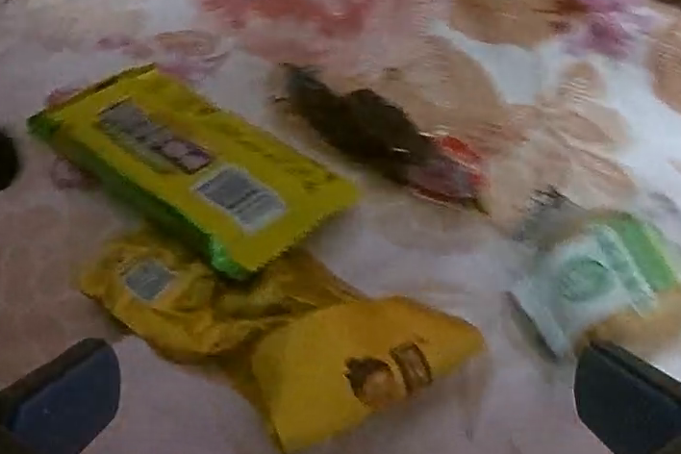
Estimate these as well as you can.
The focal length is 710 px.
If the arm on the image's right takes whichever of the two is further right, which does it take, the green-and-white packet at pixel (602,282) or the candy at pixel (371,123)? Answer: the green-and-white packet
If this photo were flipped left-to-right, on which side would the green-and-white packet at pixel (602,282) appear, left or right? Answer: left
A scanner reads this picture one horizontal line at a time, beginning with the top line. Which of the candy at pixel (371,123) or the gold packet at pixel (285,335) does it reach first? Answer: the candy
